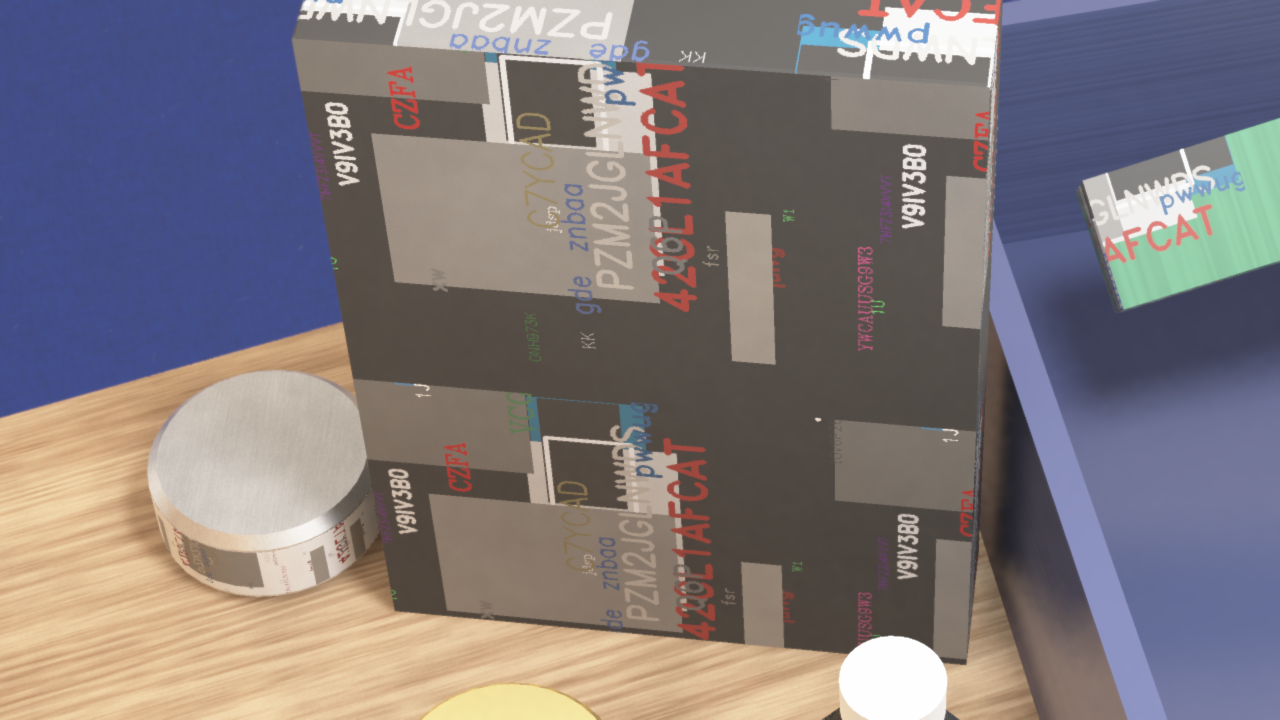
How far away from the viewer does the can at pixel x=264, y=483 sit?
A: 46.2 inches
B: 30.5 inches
A
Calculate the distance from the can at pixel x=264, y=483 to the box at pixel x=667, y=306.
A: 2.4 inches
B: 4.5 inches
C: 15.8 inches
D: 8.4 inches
D
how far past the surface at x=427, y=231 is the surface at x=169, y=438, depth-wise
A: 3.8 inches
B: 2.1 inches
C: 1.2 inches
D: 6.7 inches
D
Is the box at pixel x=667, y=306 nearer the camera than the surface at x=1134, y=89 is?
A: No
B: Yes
B
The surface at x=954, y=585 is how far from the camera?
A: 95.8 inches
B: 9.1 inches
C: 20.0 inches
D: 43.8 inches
D
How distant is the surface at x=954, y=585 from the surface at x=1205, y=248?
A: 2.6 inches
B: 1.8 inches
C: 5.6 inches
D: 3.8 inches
C
